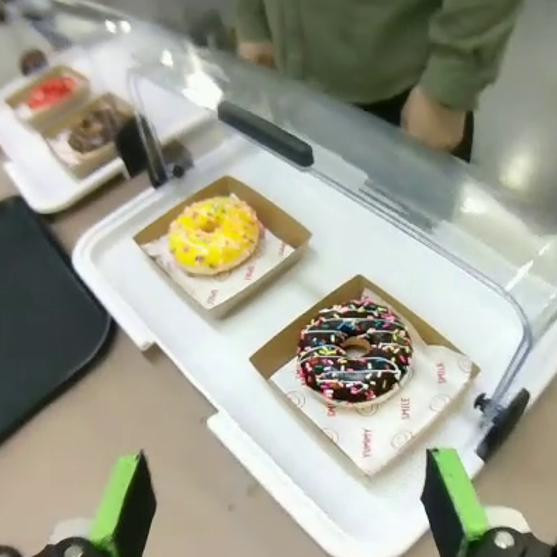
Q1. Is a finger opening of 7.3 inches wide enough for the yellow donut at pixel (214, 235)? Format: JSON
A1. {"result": true}

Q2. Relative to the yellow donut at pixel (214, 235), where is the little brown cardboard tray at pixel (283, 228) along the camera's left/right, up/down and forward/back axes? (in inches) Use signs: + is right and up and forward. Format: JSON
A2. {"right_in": 2.5, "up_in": 0.4, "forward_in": 1.2}

